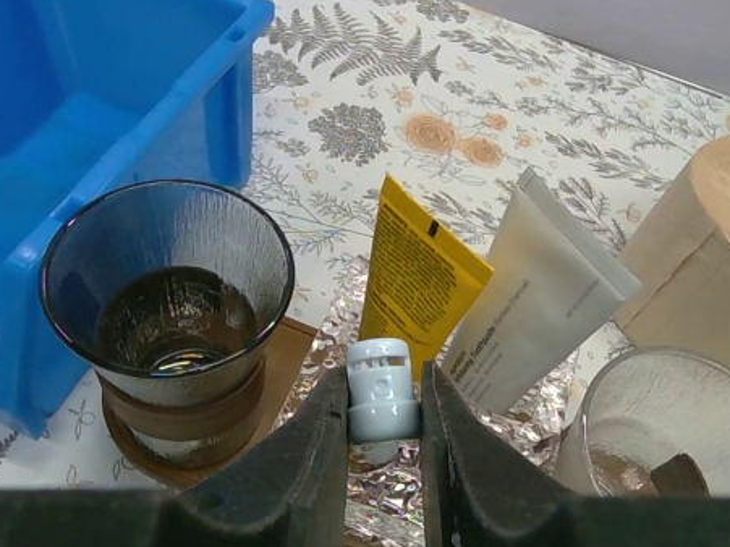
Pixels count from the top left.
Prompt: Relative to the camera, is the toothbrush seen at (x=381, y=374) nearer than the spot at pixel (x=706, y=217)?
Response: Yes

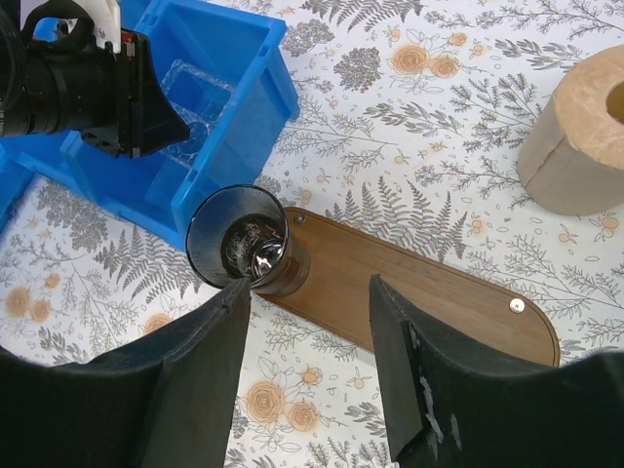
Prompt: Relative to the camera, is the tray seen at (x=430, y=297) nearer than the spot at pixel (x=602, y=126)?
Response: No

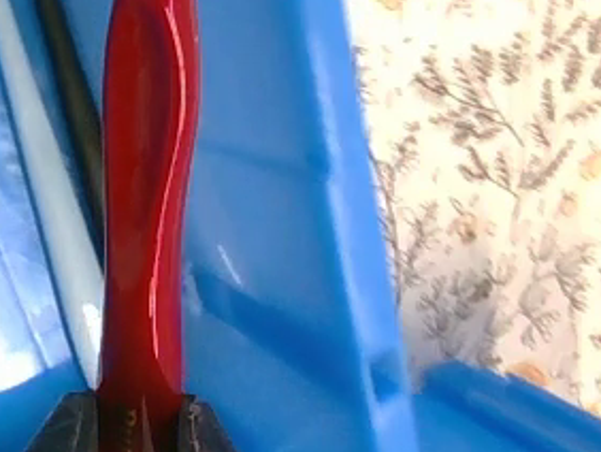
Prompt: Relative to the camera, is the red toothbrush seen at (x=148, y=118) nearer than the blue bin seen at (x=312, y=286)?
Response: Yes

